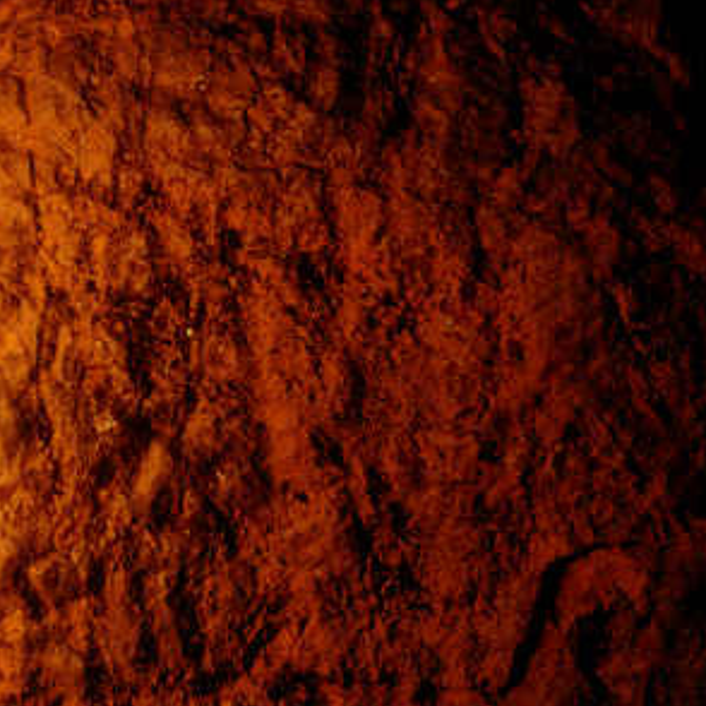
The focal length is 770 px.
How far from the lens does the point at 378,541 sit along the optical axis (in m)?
2.05

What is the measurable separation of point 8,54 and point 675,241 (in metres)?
1.94

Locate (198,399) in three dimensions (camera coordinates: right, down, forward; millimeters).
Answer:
(-409, 118, 2034)

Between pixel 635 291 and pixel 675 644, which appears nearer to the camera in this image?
pixel 635 291

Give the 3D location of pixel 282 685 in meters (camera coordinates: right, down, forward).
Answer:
(-0.19, 0.80, 2.08)

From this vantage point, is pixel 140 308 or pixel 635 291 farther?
pixel 140 308

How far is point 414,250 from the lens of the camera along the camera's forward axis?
1.96 m

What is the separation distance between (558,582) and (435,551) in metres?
0.27

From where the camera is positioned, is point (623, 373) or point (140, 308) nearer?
point (623, 373)

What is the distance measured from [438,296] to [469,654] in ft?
2.75

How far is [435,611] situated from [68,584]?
3.00 feet

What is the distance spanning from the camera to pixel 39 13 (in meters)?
2.19

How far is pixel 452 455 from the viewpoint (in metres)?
1.99

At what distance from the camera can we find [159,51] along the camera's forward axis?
2054 mm

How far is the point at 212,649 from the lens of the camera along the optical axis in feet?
6.71

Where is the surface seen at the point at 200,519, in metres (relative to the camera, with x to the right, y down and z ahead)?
(-0.40, 0.42, 2.04)

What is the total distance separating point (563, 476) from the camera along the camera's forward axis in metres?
1.95

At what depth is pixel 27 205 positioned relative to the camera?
206cm

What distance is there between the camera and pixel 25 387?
203cm

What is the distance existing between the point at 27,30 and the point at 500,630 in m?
2.12

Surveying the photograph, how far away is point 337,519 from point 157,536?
46 centimetres
